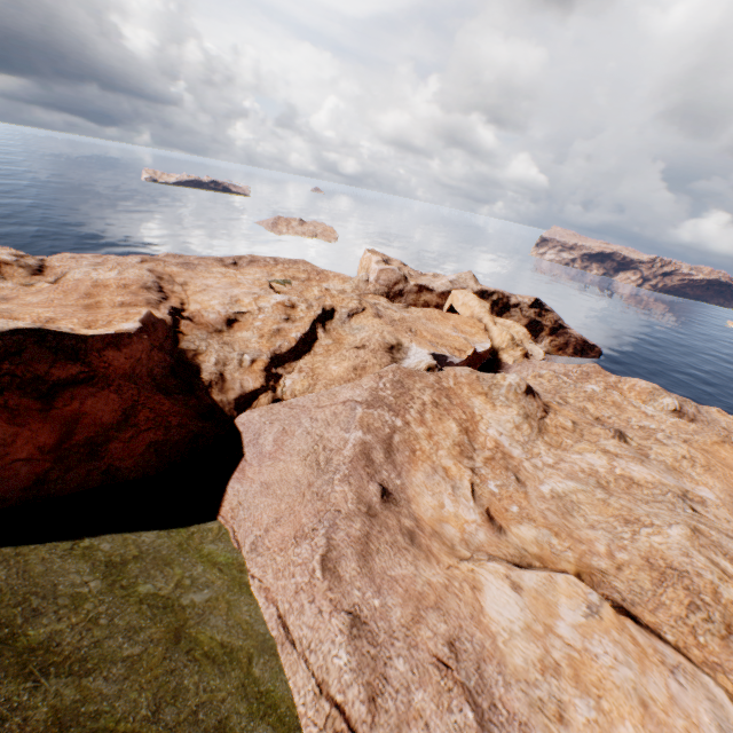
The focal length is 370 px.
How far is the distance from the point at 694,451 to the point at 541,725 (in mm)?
26650

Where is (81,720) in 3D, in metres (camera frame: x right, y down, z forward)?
(-6.88, 8.57, 8.86)

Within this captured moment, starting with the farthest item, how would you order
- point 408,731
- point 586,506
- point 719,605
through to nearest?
point 586,506 → point 719,605 → point 408,731

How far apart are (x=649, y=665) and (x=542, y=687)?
5.17 metres

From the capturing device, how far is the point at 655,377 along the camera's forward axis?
75.4m

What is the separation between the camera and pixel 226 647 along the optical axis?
12422 mm

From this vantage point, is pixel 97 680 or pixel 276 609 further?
pixel 276 609

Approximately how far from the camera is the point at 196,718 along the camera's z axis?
33.4 ft

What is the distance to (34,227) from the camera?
79125 millimetres

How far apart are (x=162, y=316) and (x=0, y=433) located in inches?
641

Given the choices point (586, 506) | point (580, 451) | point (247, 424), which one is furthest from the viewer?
point (580, 451)

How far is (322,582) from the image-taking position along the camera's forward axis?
14688mm

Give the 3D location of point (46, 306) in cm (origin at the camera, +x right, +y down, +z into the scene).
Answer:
(-2342, -440, 2681)

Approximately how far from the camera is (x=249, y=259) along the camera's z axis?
62.0m

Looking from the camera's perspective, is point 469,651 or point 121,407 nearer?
point 469,651

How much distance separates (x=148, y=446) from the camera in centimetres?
2042

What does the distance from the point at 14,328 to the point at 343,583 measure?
55.9 feet

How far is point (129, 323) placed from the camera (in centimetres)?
2152

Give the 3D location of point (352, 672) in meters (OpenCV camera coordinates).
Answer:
(-0.47, 9.97, 11.92)

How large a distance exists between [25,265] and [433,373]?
128ft

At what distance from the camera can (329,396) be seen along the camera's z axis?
28.0 metres

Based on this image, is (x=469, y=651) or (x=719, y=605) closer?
(x=469, y=651)

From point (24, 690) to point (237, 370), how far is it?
2293cm
